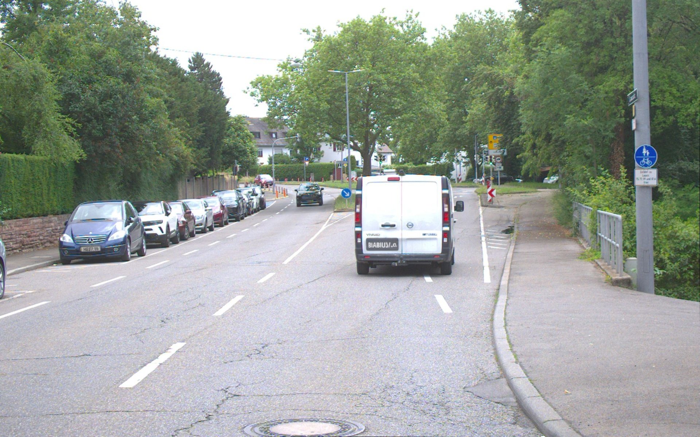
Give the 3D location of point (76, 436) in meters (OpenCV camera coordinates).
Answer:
(-1.62, 1.32, 7.46)

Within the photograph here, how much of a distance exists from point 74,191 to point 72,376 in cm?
3195

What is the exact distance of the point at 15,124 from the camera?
4115cm

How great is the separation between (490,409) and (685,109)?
2896 centimetres

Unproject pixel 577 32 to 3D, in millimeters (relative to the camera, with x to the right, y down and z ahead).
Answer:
(6643, -5206, 36060)

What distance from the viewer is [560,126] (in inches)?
1456

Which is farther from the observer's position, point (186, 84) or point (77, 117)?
point (186, 84)

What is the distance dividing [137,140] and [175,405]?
37.7 meters

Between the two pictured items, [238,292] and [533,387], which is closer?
[533,387]

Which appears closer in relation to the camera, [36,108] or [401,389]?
[401,389]

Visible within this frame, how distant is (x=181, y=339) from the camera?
1270cm

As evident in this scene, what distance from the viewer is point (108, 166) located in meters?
43.0

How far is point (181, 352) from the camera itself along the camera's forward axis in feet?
38.3

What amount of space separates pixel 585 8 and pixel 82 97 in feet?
55.9

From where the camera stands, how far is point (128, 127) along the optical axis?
4292cm

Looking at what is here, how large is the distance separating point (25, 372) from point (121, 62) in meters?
34.9

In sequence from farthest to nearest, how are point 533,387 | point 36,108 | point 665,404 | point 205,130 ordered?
point 205,130 → point 36,108 → point 533,387 → point 665,404

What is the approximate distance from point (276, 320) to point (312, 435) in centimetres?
727

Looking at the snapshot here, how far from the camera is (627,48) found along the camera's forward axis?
3658 centimetres

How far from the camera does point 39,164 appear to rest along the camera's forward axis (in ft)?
120

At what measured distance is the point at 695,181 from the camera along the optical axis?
140 ft

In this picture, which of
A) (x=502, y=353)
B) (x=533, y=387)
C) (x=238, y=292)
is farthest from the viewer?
(x=238, y=292)

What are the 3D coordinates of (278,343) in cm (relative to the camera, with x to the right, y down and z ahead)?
(-70, 130, 1262)
